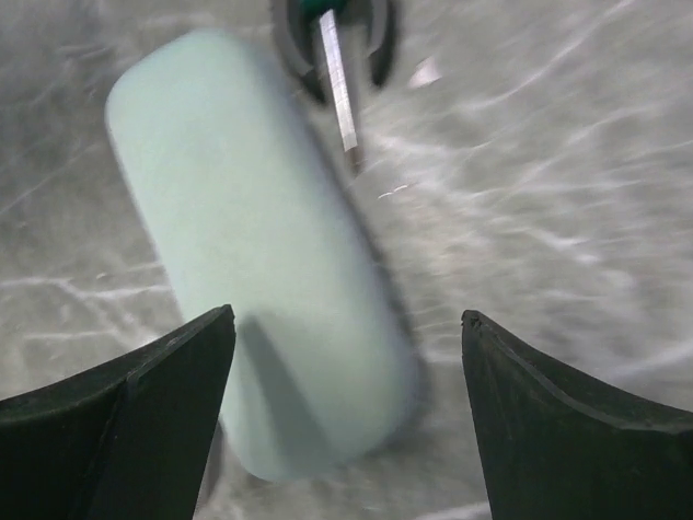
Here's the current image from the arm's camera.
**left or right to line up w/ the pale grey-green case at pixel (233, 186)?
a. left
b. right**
a

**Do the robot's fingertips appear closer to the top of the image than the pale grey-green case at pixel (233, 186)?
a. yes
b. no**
b

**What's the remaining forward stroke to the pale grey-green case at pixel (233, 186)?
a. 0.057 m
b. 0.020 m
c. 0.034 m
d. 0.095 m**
a

